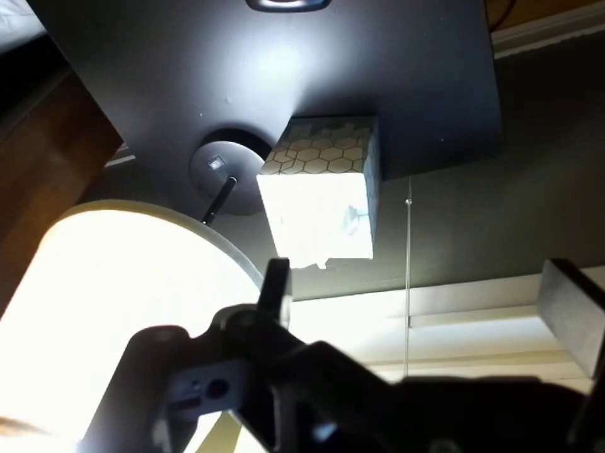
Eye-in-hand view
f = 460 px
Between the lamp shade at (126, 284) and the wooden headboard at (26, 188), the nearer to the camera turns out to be the lamp shade.
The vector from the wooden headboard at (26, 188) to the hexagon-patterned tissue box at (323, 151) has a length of 35.3 centimetres.
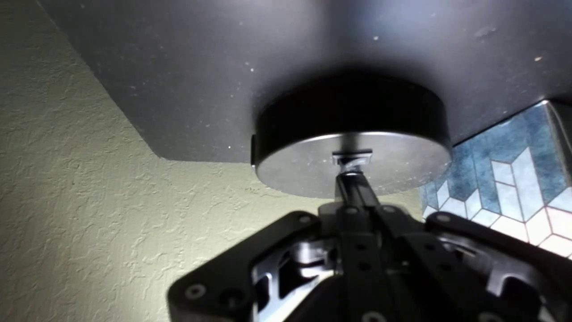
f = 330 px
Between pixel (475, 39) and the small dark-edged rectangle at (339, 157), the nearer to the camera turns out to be pixel (475, 39).
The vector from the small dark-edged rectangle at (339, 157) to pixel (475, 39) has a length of 8.0 centimetres.
